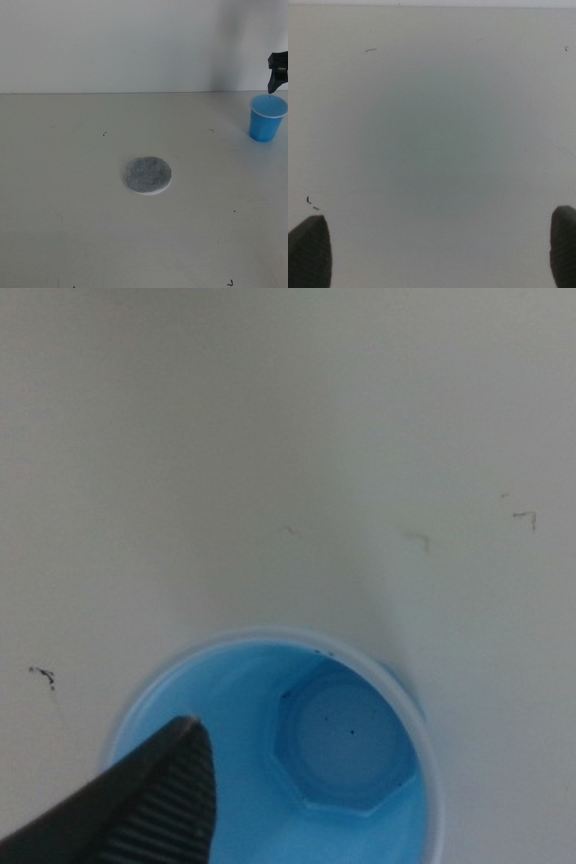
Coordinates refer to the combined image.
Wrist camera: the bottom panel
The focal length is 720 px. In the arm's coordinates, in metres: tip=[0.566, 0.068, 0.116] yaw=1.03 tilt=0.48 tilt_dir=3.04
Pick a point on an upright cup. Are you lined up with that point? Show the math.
Upright cup: at (279, 754)
Where the gripper would land: (485, 703)
Offset right in the image ≈ -0.066 m
Offset up in the image ≈ -0.019 m
Image right, in the arm's axes = (cos(yaw), sin(yaw)) = (cos(1.03), sin(1.03)) = (0.515, 0.857)
Image up, in the arm's axes = (-sin(yaw), cos(yaw)) = (-0.857, 0.515)
Move = offset right × image right + offset up × image up = -0.066 × (0.515, 0.857) + (-0.019) × (-0.857, 0.515) = (-0.018, -0.066) m
Target = tip + move = (0.566, 0.068) + (-0.018, -0.066) = (0.548, 0.002) m
Length of the move = √((-0.018)² + (-0.066)²) = 0.068 m
Lined up (within 0.02 m)? 0.068 ≥ 0.02, so no
